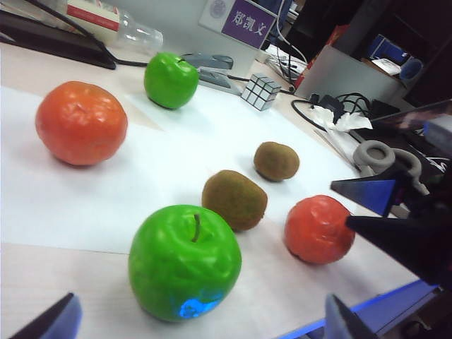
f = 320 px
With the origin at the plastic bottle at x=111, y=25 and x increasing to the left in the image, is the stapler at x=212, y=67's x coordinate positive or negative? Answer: negative
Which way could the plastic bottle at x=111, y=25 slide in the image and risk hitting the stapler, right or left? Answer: right
